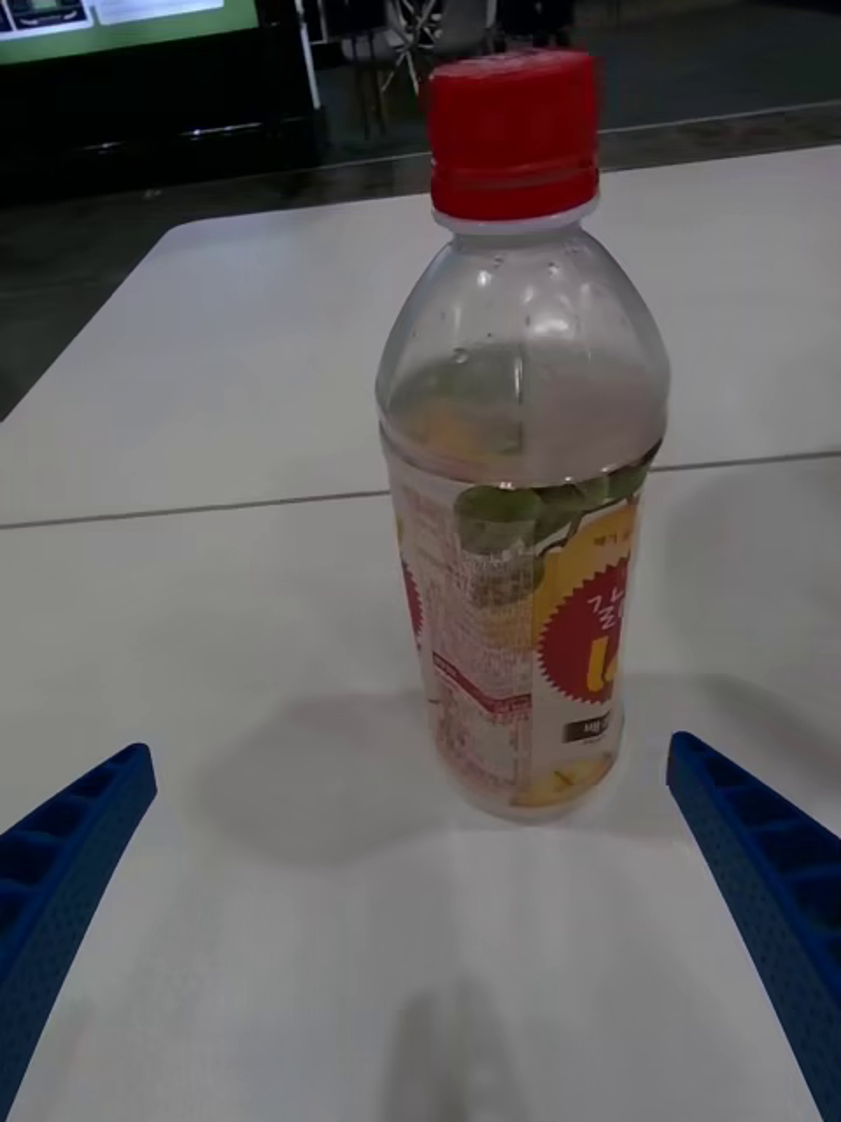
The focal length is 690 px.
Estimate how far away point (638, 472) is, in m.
0.150
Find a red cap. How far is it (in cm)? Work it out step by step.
Pixel: (515, 137)
Edge pixels: (428, 135), (598, 135)
Size in pixels = 598 − 428 = 170 px
True size ≈ 3.1 cm
Depth = focal length × true size ÷ size in pixels = 690 × 3.1 ÷ 170 = 12.6 cm
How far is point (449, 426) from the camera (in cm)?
14.2
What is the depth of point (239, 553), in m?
0.359
